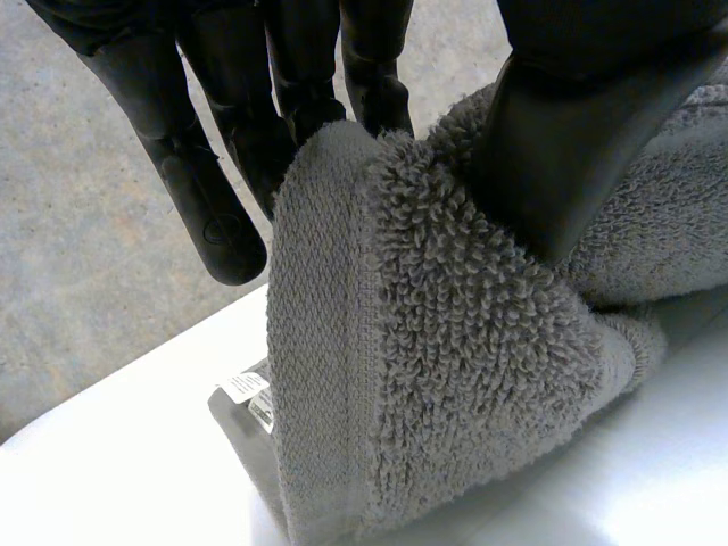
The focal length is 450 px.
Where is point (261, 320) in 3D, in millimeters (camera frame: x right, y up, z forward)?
(-118, -49, 507)

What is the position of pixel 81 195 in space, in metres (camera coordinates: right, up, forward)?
(-0.355, 0.102, 0.553)

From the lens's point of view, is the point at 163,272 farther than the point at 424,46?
No

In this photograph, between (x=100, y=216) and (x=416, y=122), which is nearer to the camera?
(x=100, y=216)

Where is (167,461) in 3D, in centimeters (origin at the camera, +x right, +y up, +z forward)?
(-14.2, -13.3, 31.9)

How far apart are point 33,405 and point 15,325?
0.342 feet

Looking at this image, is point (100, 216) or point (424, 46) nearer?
point (100, 216)

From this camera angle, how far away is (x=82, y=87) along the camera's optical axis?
540 mm

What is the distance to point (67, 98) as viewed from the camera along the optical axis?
0.536m

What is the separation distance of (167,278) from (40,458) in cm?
25.1

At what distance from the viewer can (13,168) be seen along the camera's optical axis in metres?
0.524

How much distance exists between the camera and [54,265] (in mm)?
551

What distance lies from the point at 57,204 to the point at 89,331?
16.5cm

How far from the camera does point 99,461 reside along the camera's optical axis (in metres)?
0.368

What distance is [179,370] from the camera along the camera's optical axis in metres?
0.478

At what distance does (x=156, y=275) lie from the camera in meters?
0.597

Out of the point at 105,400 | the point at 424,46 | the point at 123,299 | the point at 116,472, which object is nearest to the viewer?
the point at 116,472

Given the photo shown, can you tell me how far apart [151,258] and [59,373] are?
0.606 feet

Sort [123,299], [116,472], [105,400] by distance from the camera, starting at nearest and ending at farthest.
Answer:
[116,472], [105,400], [123,299]

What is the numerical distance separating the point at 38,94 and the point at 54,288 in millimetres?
232

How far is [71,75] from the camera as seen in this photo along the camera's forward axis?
53.5cm

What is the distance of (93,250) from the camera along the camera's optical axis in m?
0.566

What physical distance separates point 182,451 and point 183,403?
78 millimetres
